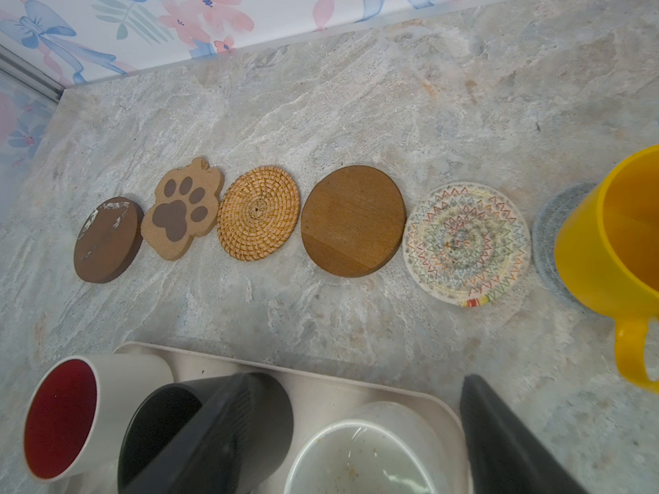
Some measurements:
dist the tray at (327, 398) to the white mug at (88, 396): 224 millimetres.
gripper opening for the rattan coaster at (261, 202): 106 millimetres.
